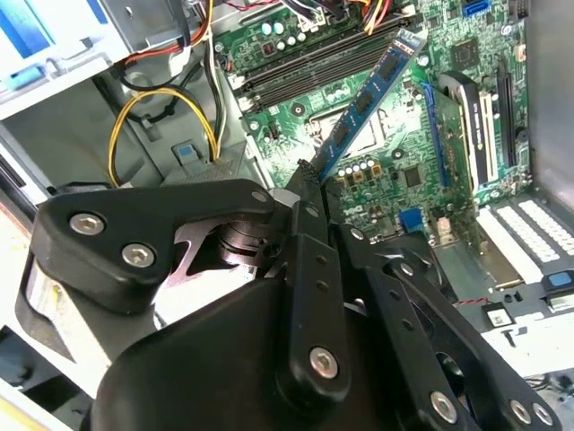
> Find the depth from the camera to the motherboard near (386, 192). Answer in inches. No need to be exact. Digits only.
14
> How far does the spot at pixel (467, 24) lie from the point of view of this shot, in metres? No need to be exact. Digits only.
0.28
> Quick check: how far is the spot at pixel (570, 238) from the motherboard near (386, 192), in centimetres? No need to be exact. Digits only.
16
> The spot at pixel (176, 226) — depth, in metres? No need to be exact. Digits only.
0.09
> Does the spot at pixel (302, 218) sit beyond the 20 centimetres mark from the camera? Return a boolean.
False
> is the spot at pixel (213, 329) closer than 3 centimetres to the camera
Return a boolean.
False
